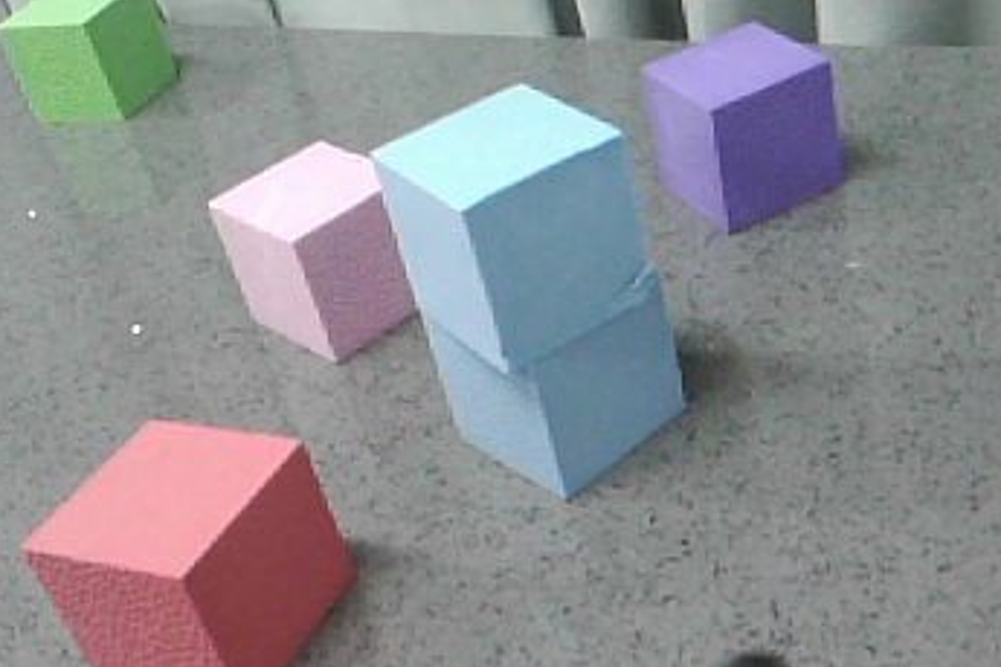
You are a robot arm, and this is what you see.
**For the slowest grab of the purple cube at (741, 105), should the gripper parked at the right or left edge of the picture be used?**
left

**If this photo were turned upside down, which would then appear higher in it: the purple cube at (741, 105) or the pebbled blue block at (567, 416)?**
the pebbled blue block

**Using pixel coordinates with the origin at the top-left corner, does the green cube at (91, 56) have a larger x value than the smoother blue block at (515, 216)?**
no

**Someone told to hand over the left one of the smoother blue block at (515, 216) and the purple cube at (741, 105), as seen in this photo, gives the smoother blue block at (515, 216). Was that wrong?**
no

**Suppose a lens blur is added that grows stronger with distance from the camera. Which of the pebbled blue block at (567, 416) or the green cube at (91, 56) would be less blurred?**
the pebbled blue block

